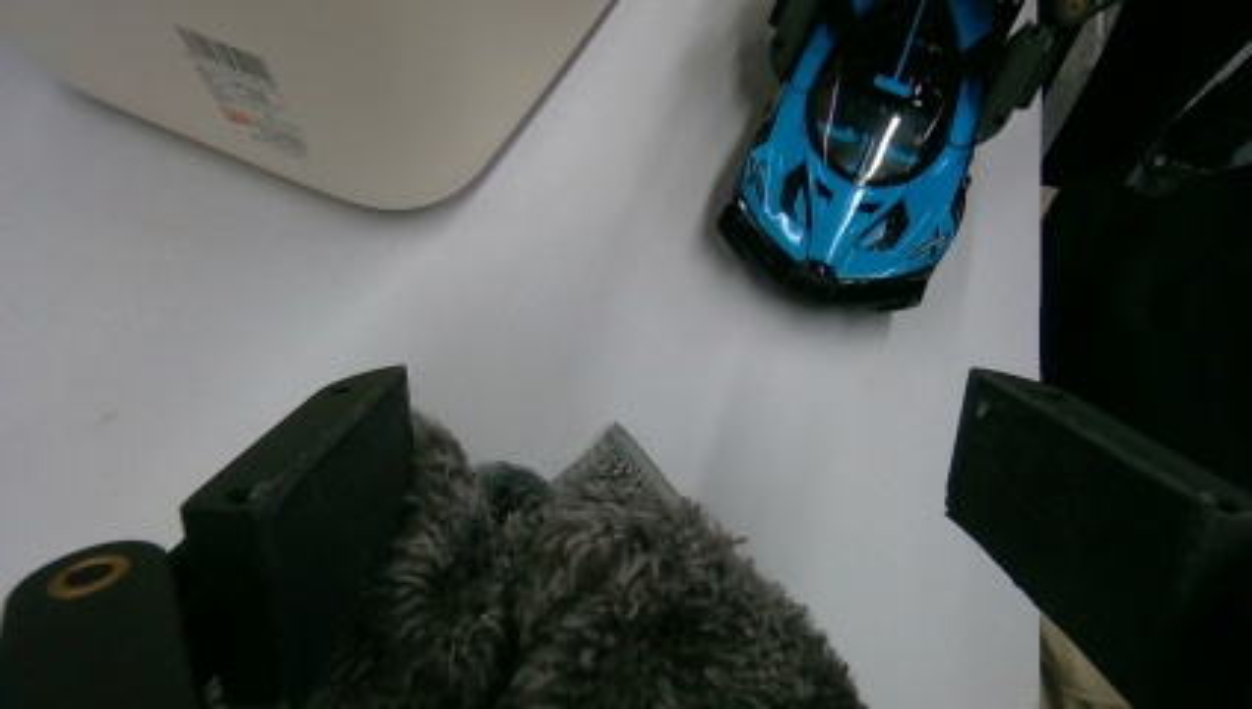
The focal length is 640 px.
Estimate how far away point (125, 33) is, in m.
0.172
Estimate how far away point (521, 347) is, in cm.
19.4
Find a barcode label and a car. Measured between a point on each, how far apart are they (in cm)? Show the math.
Barcode label: pixel (211, 51), depth ≈ 16.3 cm
Car: pixel (840, 214), depth ≈ 19.5 cm
Offset across the image ≈ 17.5 cm
Depth offset = 19.5 - 16.3 = 3.2 cm
Total distance = √(offset across the image² + depth offset²) = √(17.5² + 3.2²) = 17.8 cm
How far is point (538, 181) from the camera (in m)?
0.224
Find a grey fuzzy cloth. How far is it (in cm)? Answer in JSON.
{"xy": [568, 595], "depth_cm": 9.0}
